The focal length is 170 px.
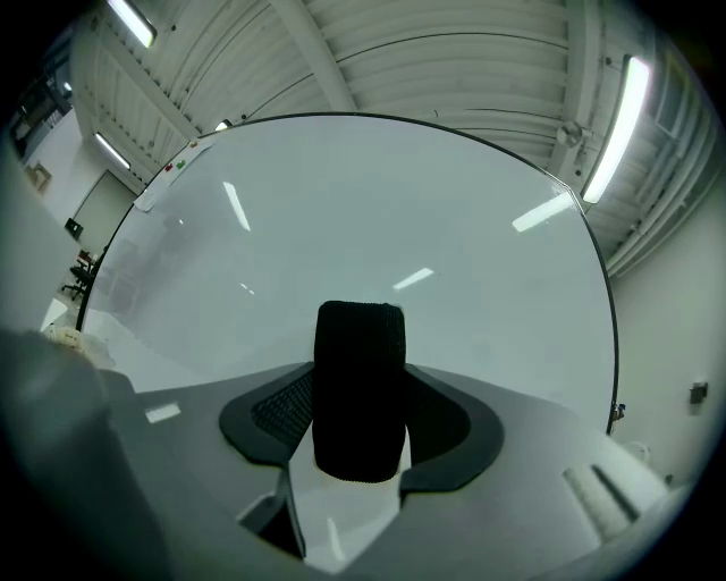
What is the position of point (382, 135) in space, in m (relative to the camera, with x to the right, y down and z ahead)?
(0.030, -0.237, 0.215)

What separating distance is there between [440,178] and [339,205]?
0.133 meters

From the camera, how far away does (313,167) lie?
186mm

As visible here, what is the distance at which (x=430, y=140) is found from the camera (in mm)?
215

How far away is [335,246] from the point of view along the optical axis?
5.91 inches

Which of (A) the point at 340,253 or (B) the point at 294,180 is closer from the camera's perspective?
(A) the point at 340,253

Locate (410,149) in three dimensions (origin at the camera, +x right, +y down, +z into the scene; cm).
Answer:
(6.7, -19.8, 20.2)

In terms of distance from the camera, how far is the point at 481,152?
8.38 inches

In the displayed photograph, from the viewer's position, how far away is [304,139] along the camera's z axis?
21.2cm

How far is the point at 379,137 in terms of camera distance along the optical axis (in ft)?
0.693

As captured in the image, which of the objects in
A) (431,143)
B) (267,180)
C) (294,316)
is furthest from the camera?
(431,143)

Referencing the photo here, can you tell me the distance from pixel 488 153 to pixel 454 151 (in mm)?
81

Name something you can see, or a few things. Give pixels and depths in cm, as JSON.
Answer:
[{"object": "whiteboard", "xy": [397, 205], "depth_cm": 16.6}, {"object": "eraser", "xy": [360, 364], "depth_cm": 9.1}]

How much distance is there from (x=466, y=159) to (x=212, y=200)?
0.370 metres

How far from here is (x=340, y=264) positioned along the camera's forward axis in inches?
5.71

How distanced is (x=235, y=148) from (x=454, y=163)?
369 millimetres

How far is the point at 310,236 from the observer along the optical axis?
6.07 inches

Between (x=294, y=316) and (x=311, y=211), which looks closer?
(x=294, y=316)
